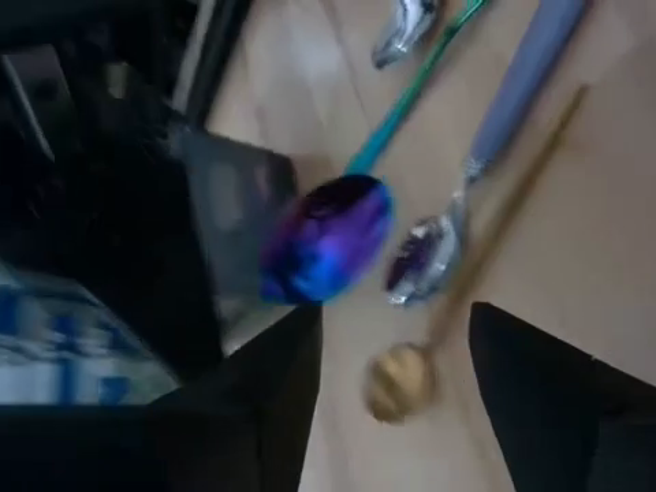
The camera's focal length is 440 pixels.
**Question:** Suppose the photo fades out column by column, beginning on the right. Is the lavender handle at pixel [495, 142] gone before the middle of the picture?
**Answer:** yes

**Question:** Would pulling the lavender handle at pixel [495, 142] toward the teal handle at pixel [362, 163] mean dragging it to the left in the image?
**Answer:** yes

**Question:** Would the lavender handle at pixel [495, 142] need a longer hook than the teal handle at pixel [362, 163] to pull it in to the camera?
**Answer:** no

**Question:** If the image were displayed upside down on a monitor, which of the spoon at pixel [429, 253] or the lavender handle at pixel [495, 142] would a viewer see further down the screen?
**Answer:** the lavender handle

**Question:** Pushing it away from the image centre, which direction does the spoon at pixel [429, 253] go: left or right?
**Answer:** right

